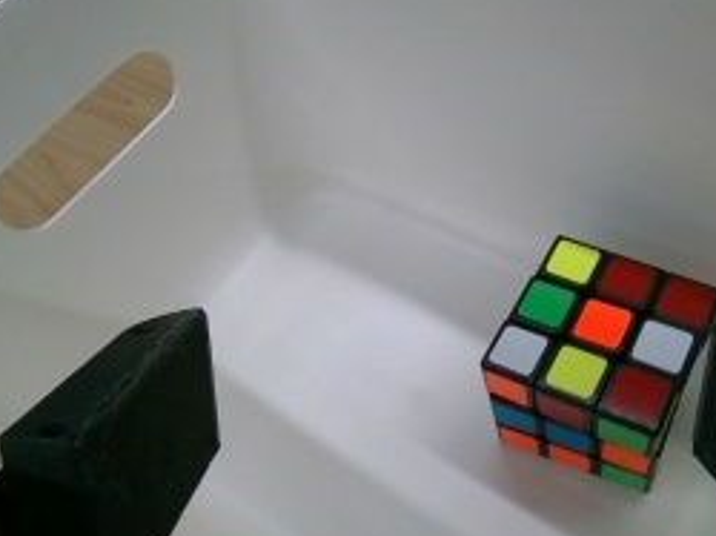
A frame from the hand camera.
Can you tell me if the scrambled puzzle cube near (597, 342) is too wide for a gripper that opens to 100 mm? Return JSON. Answer: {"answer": false}
In which horizontal direction must the scrambled puzzle cube near (597, 342) be translated to be centred in the frame? Return JSON. Answer: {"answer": "left"}
